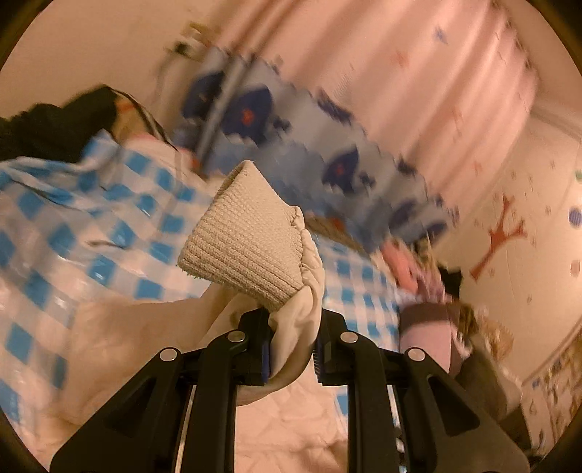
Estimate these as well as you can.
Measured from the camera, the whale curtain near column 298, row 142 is 31 in away.
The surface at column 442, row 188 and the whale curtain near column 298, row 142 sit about 34 in from each other.
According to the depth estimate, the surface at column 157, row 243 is 18 in from the camera.
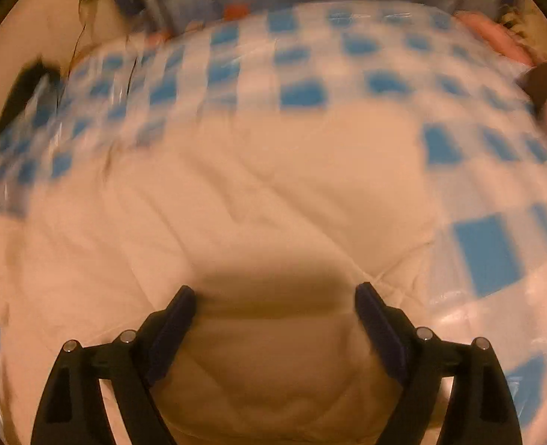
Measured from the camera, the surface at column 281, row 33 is 12 in away.
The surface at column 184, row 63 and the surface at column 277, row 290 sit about 17 in from each other.
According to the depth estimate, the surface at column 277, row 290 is 5 in from the camera.
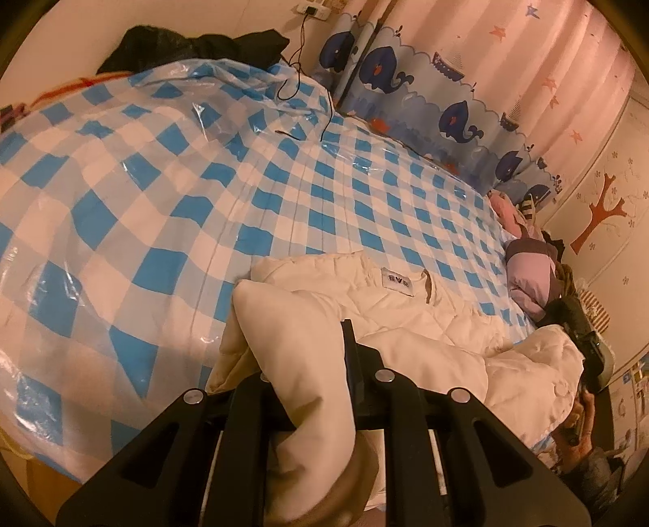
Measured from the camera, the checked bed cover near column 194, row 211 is 13 in away.
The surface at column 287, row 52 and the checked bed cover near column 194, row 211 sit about 35 in from each other.
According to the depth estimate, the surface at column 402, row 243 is 22 in from the camera.
